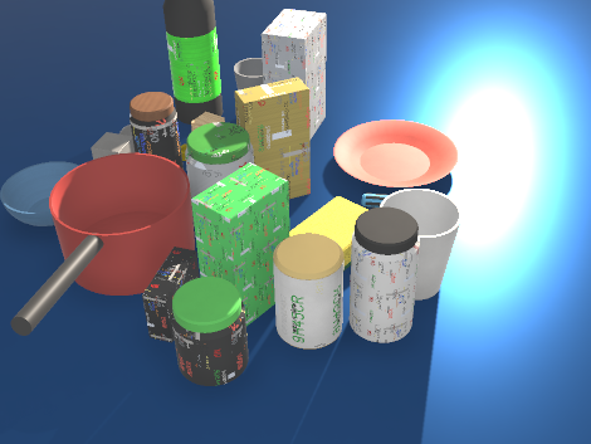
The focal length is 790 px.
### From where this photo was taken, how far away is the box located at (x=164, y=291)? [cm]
approximately 85.2 centimetres

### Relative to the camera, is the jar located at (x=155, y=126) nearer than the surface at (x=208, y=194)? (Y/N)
N

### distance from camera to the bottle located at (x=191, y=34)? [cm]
approximately 115.7 centimetres

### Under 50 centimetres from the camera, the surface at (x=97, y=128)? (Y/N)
N

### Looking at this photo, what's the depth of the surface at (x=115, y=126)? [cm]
approximately 125.5 centimetres

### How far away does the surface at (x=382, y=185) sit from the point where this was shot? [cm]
approximately 107.6 centimetres

